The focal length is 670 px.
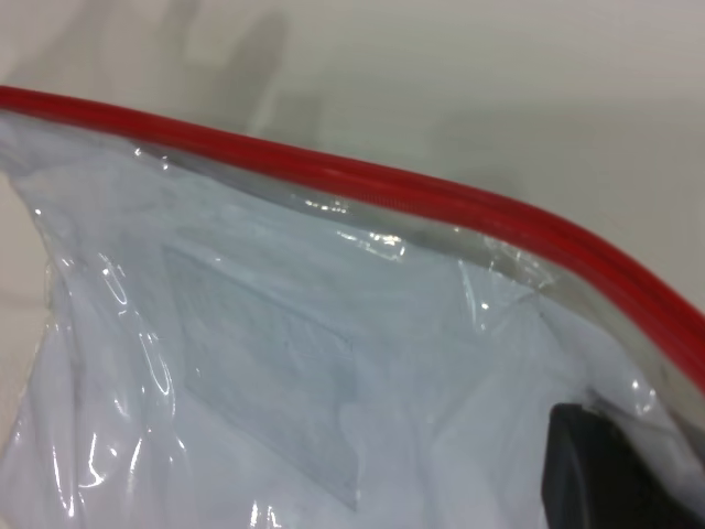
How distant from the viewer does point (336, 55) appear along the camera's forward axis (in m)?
0.284

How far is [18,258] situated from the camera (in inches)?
13.36

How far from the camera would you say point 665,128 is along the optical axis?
0.211 metres

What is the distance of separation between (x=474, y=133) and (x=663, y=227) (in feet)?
0.241

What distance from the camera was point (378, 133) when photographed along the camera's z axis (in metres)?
0.264

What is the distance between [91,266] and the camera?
0.326 meters

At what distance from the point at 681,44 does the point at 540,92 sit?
0.045 metres

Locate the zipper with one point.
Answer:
(364, 182)

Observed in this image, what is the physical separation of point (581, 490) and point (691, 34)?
177mm

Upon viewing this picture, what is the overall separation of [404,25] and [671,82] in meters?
0.106

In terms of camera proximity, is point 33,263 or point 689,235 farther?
point 33,263

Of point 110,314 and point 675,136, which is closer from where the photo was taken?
point 675,136

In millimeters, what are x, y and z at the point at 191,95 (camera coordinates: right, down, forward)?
(-73, -83, 318)

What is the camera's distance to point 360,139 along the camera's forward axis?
0.266 metres

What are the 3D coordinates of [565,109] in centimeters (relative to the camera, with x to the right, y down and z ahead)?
(7.4, -5.5, 22.9)

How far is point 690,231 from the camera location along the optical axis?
200 millimetres

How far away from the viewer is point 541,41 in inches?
9.45

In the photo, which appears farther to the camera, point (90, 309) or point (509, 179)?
point (90, 309)
